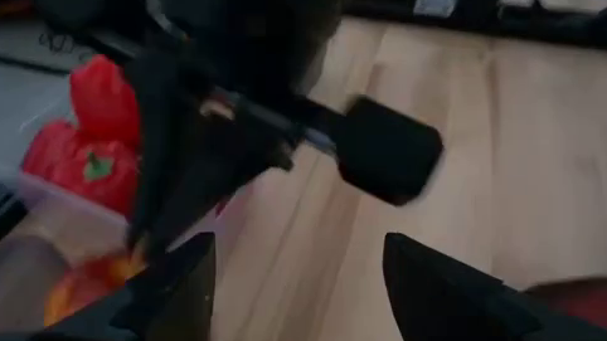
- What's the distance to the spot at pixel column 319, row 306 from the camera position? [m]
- Roughly 0.290 meters
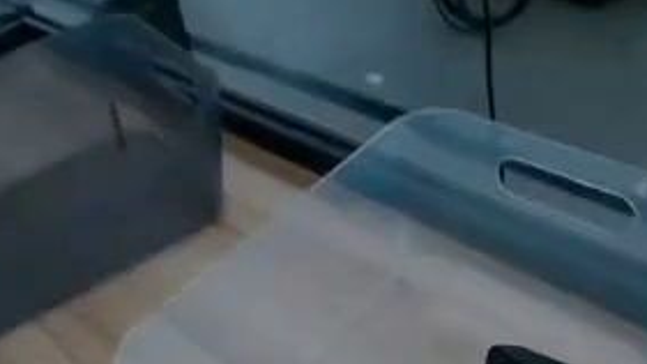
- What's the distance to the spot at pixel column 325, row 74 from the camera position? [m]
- Roughly 2.193 meters
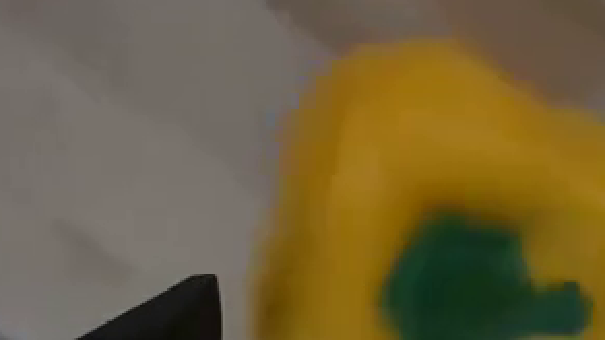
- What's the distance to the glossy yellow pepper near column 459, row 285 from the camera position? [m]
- Roughly 0.122 meters
